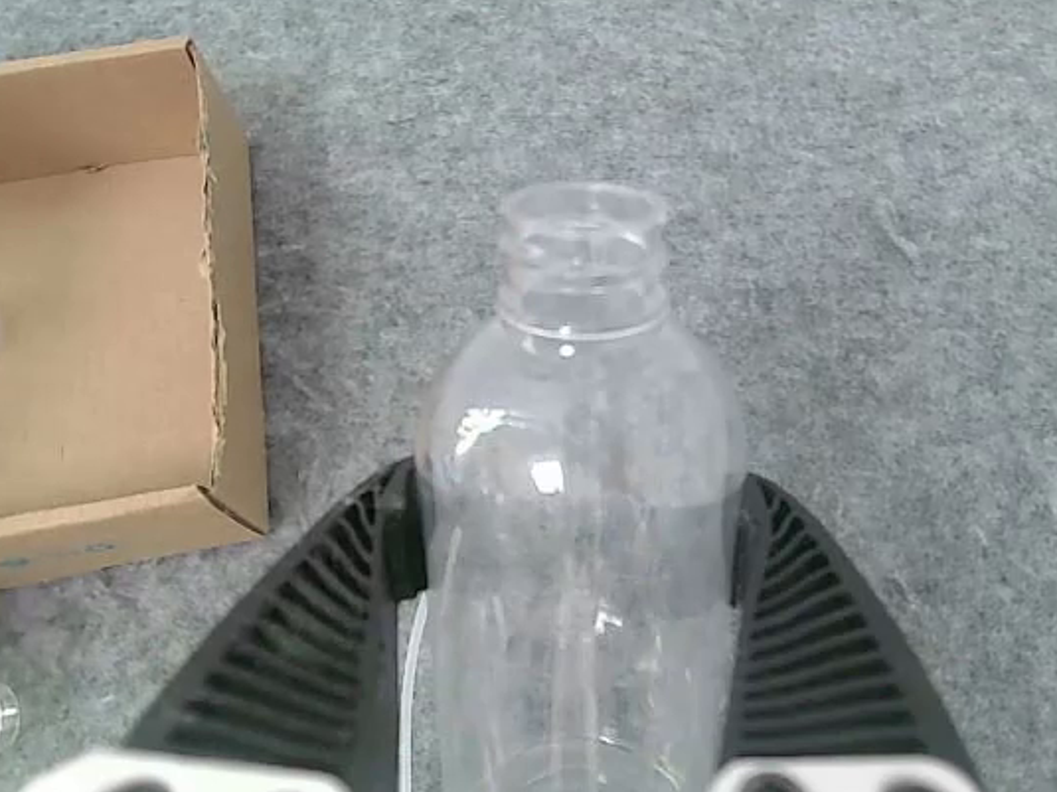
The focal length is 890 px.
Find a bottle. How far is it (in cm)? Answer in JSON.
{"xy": [581, 441], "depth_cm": 12.5}
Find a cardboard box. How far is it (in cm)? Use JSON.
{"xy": [107, 439], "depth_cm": 29.0}
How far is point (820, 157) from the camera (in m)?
0.319
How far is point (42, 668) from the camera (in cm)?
26.5
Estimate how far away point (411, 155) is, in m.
0.327
